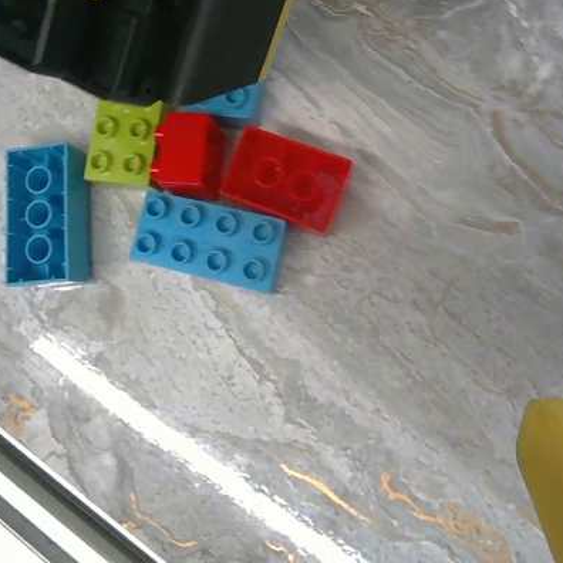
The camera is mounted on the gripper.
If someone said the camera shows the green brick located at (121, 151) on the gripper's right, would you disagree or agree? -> disagree
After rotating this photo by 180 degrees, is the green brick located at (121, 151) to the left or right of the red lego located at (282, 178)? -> right
